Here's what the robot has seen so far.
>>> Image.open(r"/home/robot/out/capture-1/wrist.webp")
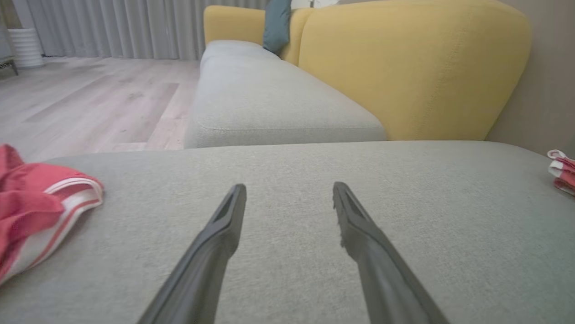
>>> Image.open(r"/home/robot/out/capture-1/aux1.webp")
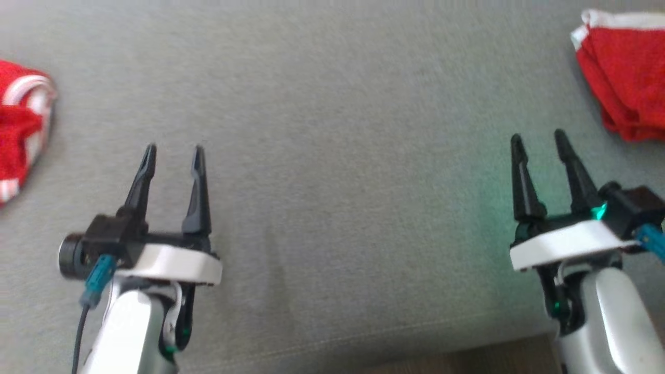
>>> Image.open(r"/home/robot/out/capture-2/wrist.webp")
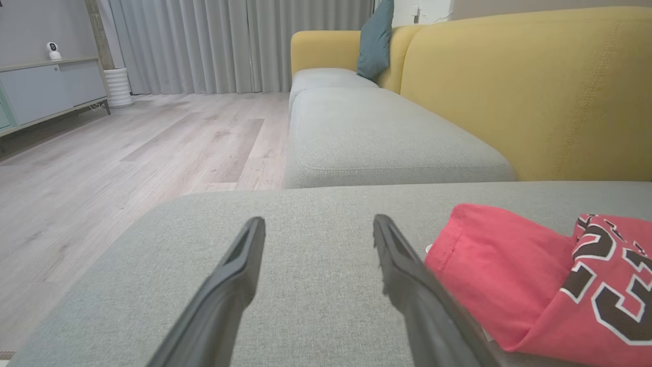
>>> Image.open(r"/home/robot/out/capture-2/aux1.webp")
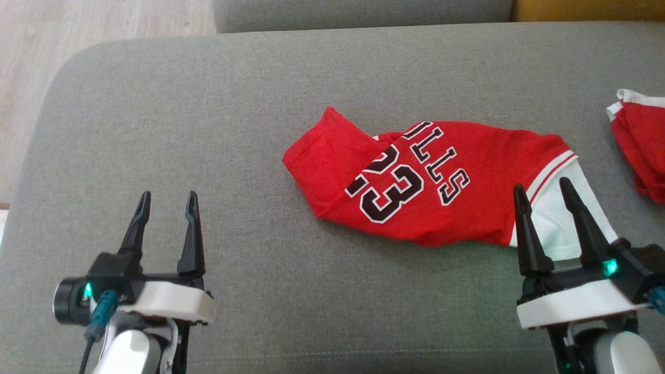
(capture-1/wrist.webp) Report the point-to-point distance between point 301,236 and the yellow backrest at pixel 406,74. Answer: 63.2cm.
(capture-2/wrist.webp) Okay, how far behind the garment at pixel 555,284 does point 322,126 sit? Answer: 65.0cm.
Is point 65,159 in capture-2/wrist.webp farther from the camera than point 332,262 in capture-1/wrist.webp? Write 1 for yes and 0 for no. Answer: 1
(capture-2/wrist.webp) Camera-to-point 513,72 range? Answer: 76.0cm.
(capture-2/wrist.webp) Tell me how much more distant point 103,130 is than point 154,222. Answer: 170.4cm.
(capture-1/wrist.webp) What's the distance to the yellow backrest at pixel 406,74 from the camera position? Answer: 64.2cm.
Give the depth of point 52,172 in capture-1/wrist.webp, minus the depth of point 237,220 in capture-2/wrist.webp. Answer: -15.2cm.
